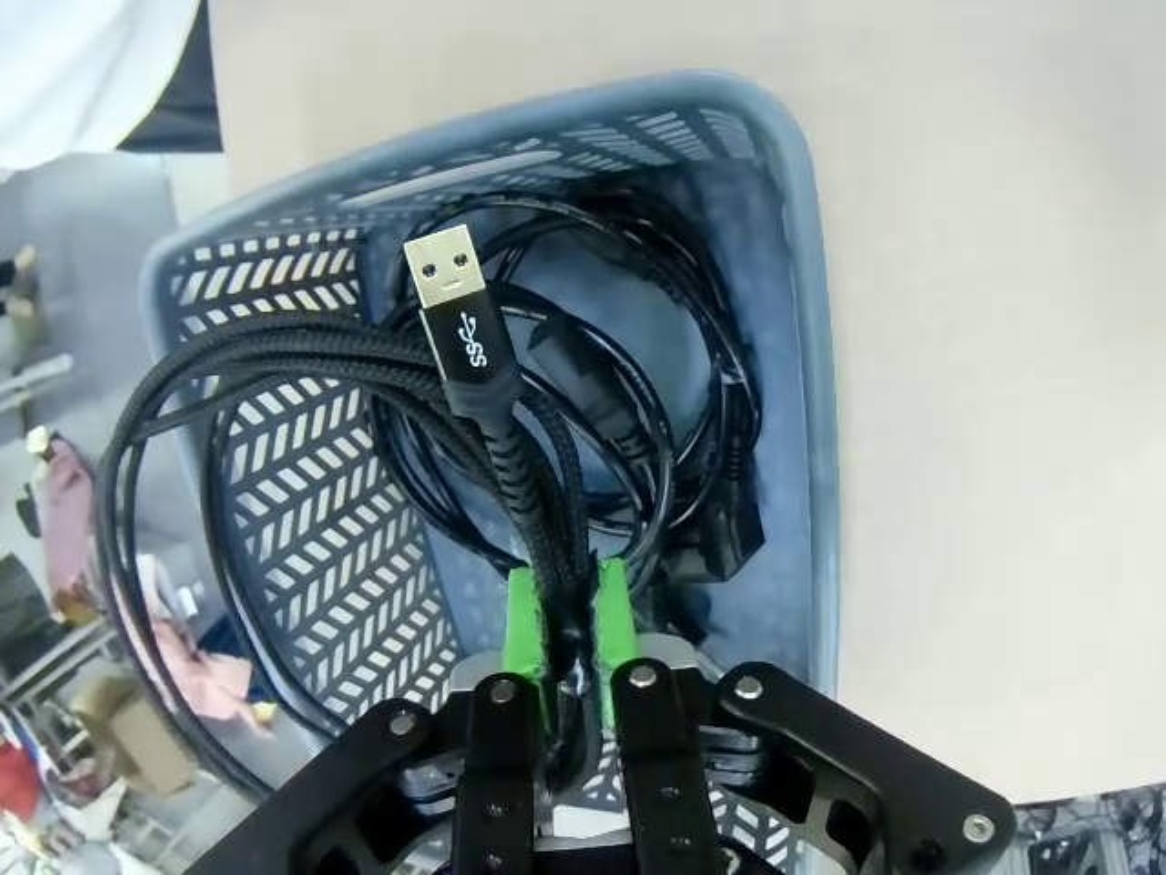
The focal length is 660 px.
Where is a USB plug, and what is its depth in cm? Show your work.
Location: (463, 319)
Endpoints: (428, 339), (502, 314)
Apparent size = sqrt((502 - 428)**2 + (339 - 314)**2) = 78 px
Real size ~ 1.4 cm
Depth = focal length * real size / apparent size = 660 * 1.4 / 78 = 11.8 cm
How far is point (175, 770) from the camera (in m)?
2.37
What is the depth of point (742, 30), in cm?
21.7
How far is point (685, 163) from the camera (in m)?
0.24
